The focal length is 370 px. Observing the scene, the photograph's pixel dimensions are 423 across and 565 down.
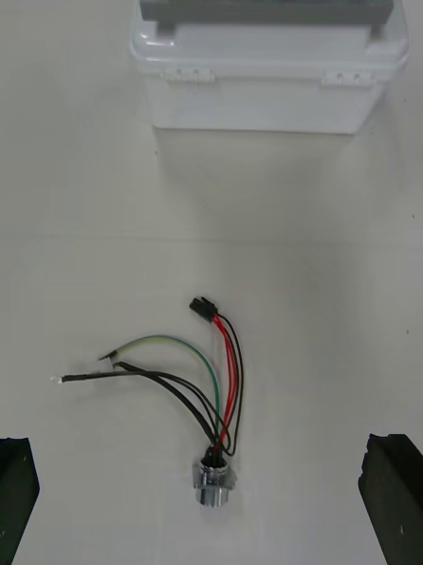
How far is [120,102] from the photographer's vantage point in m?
0.436

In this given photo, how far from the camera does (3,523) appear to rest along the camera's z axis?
0.297 ft

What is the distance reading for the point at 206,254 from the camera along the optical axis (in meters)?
0.372

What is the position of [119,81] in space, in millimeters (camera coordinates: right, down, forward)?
(-113, -245, 447)

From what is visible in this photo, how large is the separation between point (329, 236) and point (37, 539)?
37.0 cm

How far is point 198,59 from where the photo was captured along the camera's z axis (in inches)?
12.63

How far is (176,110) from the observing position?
0.387 m

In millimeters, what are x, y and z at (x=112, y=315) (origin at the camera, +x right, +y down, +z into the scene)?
(-94, 31, 351)

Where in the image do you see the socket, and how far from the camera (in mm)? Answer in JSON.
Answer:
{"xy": [214, 479], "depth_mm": 287}

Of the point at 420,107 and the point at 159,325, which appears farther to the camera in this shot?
the point at 420,107

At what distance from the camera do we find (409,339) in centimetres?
34.6

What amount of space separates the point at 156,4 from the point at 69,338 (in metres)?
0.288

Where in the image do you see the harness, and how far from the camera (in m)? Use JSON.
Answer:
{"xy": [196, 377], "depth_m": 0.333}

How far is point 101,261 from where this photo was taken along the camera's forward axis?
1.211 ft

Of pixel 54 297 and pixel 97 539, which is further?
pixel 54 297

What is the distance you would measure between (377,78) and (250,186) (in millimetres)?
150

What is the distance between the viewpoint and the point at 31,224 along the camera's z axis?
1.254 feet

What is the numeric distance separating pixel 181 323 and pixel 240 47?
246 mm
